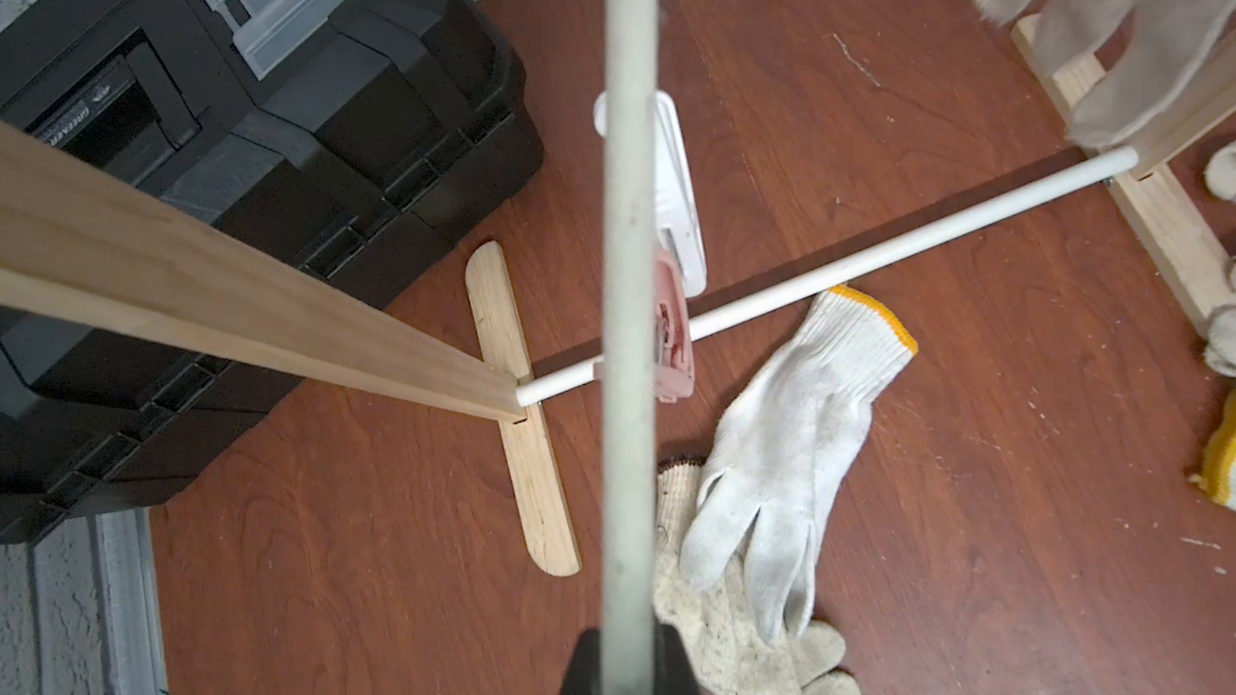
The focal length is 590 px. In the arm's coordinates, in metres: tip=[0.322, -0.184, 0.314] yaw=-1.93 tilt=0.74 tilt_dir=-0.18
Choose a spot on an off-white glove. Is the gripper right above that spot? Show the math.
Off-white glove: pixel (780, 684)
Going straight down, the gripper lands at: (704, 522)
Error right in the picture ≈ 0.040 m
Error up in the picture ≈ -0.084 m
Picture right, in the arm's axes = (cos(yaw), sin(yaw)) = (cos(-1.93), sin(-1.93)) = (-0.352, -0.936)
Picture up, in the arm's axes = (-sin(yaw), cos(yaw)) = (0.936, -0.352)
Move = error right × picture right + error up × picture up = 0.040 × (-0.352, -0.936) + (-0.084) × (0.936, -0.352) = (-0.093, -0.008) m
Goal = tip + move = (0.322, -0.184) + (-0.093, -0.008) = (0.229, -0.192) m
Distance to move = √((-0.093)² + (-0.008)²) = 0.093 m
Lined up (within 0.02 m)? 0.093 ≥ 0.02, so no
